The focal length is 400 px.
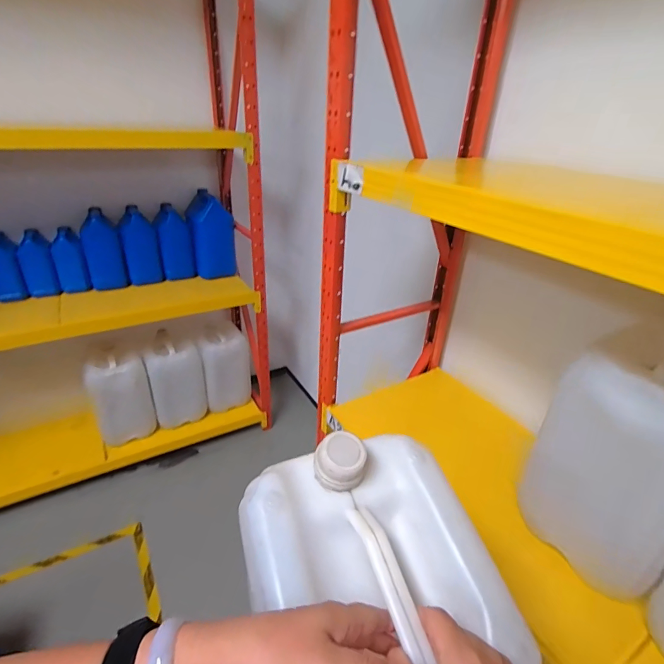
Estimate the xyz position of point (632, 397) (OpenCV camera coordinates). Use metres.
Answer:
(0.422, 0.092, 0.558)

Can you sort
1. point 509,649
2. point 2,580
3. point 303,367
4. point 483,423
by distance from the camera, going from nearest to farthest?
point 509,649 → point 483,423 → point 2,580 → point 303,367

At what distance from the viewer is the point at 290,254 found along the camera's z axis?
2159mm

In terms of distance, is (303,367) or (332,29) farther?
(303,367)

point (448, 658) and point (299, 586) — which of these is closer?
point (448, 658)

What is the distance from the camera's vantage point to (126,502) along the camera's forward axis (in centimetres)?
180.1

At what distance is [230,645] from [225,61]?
6.292ft

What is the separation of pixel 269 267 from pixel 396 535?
1.945m

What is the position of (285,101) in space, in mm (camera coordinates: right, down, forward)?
(-208, -1033, 1786)

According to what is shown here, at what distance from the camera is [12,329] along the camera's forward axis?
1431mm

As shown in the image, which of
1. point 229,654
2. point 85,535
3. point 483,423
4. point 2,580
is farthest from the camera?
point 85,535

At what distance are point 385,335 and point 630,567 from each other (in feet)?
3.378

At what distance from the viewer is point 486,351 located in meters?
1.133

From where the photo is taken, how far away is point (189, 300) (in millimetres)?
1841

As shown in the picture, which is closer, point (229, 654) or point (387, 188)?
point (229, 654)

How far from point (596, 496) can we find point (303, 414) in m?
1.605

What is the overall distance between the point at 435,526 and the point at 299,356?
2052 mm

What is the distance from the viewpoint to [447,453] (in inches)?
36.78

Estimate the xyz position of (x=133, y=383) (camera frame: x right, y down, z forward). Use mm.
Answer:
(-883, 229, 1769)

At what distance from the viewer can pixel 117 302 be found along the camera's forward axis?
5.422 ft

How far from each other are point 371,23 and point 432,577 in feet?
2.805

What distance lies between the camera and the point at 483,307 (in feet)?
3.641

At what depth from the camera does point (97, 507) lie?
5.807 feet
